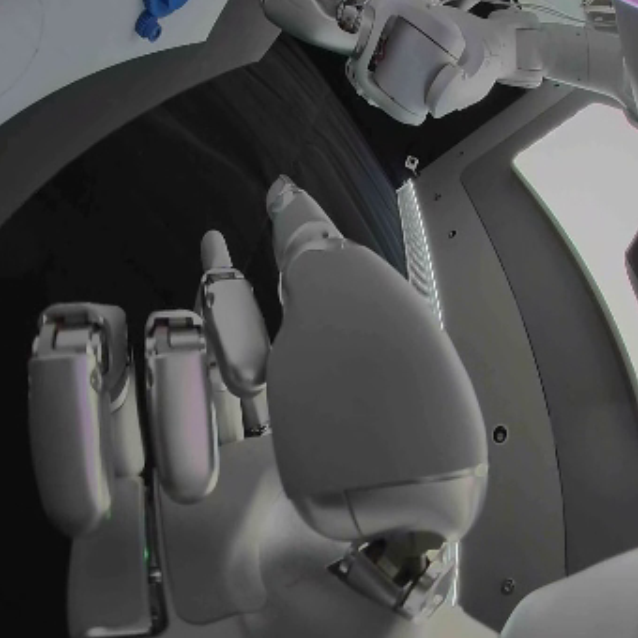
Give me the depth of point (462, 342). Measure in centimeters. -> It's about 169.9 cm away.
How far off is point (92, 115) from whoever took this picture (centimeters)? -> Roughly 16.7 cm from the viewpoint.
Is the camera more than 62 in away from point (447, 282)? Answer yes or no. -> yes
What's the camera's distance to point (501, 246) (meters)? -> About 1.703 m from the camera.
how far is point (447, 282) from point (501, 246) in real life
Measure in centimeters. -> They're about 51.3 cm apart.
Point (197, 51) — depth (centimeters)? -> That's 28.0 cm.
